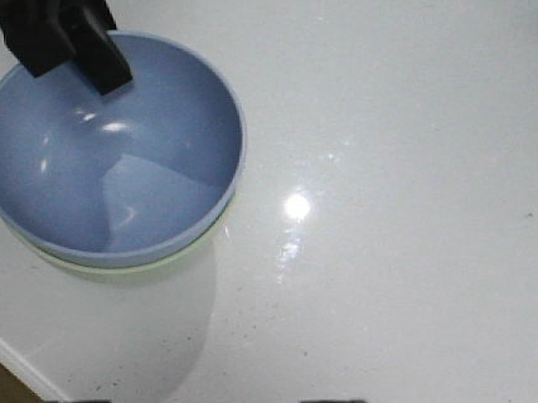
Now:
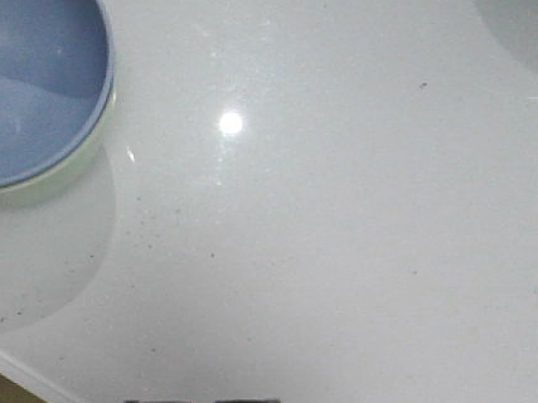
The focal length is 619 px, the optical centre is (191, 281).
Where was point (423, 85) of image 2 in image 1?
[530, 216]
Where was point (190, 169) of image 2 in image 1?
[293, 267]
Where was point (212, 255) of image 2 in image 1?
[305, 353]
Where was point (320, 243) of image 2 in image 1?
[415, 358]
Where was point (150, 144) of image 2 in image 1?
[256, 238]
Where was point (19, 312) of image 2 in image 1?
[115, 383]
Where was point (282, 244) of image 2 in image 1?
[376, 353]
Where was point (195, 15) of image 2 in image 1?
[312, 125]
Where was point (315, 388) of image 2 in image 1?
out of view
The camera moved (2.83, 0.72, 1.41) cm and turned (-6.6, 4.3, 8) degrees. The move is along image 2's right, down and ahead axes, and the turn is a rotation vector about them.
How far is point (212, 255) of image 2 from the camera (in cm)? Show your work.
In image 1: (305, 353)
Lens distortion: small
With the camera's turn undone = (305, 353) rotated by (6.6, -4.3, -8) degrees = (261, 268)
Shift in x = 261 - 212 = 49 px
Pixels from centre = 261 - 191 = 70 px
Depth = (focal length * move right - pixels from centre * move ahead) / shift = (619 * 2.83 - 70 * 1.41) / 49 = (1751.77 - 98.7) / 49 = 1653.07 / 49 = 33.7 cm
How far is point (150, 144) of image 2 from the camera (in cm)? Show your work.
In image 1: (256, 238)
Lens distortion: small
With the camera's turn undone = (256, 238) rotated by (6.6, -4.3, -8) degrees = (198, 160)
Shift in x = 198 - 150 = 48 px
Pixels from centre = 198 - 191 = 7 px
Depth = (focal length * move right - pixels from centre * move ahead) / shift = (619 * 2.83 - 7 * 1.41) / 48 = (1751.77 - 9.87) / 48 = 1741.9 / 48 = 36.3 cm
